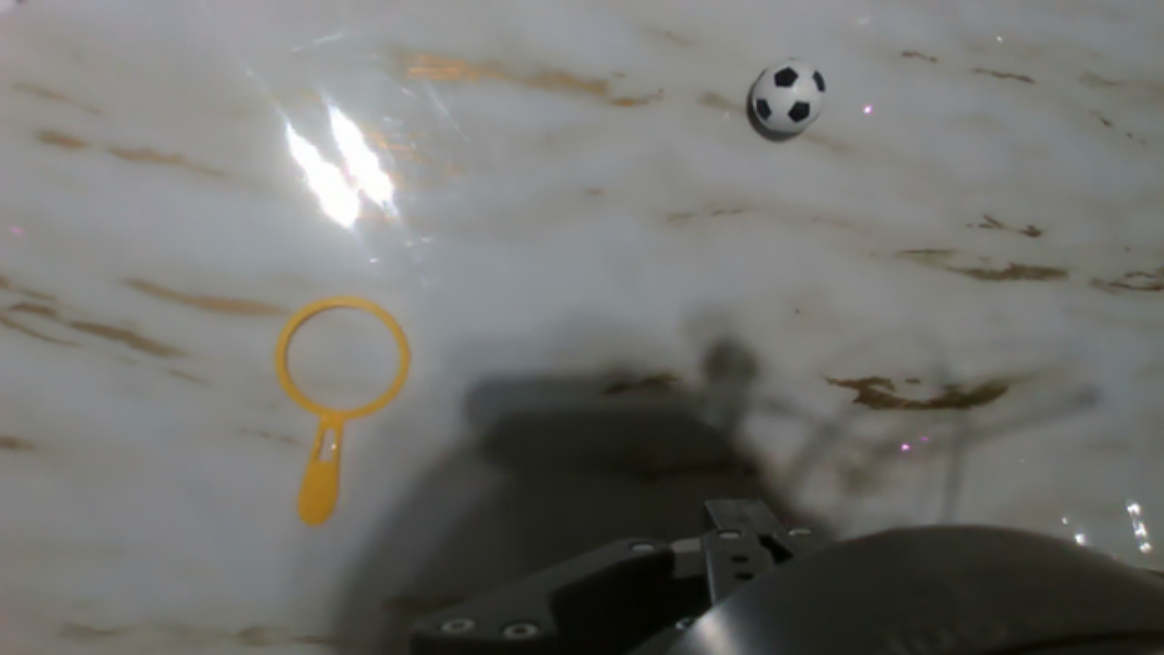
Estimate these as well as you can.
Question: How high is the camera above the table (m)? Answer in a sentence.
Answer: The camera is at 0.41 m.

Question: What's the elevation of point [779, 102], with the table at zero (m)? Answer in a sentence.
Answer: Its height is 0.03 m.

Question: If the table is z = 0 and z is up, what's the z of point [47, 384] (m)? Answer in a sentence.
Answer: It's 0.00 m up.

